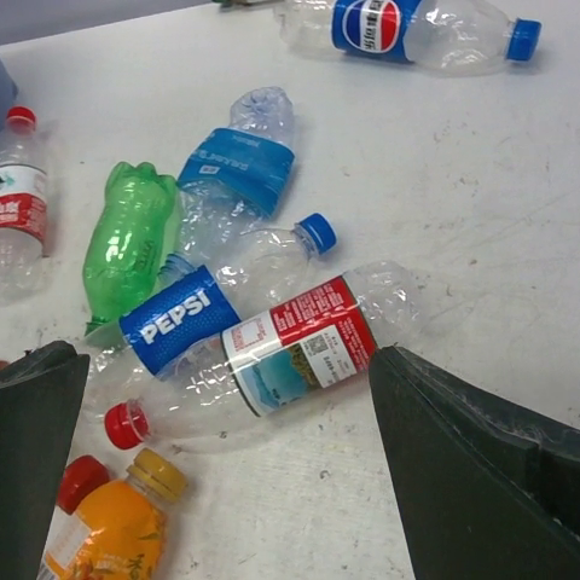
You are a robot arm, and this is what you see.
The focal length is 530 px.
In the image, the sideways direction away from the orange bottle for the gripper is right.
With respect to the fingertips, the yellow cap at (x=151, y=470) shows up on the left side of the frame.
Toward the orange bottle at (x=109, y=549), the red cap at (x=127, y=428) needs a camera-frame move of 0.0 cm left, 5.9 cm down and 5.3 cm back.
